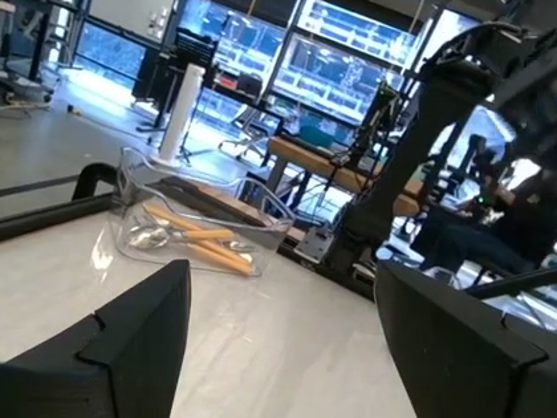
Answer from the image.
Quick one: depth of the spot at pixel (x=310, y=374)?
Its depth is about 0.49 meters.
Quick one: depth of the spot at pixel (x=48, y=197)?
Its depth is about 2.33 meters.
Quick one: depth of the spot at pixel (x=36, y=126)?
Its depth is about 3.27 meters.
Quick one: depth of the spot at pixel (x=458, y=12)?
Its depth is about 3.92 meters.
